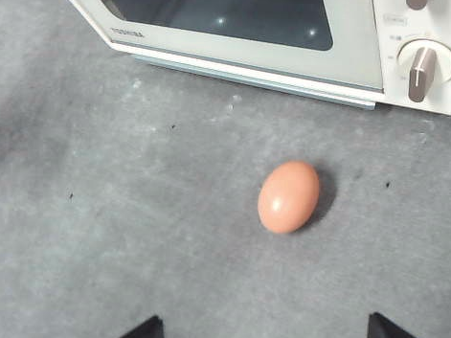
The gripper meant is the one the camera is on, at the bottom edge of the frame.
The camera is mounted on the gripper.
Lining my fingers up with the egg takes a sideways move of 1.7 centimetres right.
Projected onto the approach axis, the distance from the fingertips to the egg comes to 19.7 centimetres.
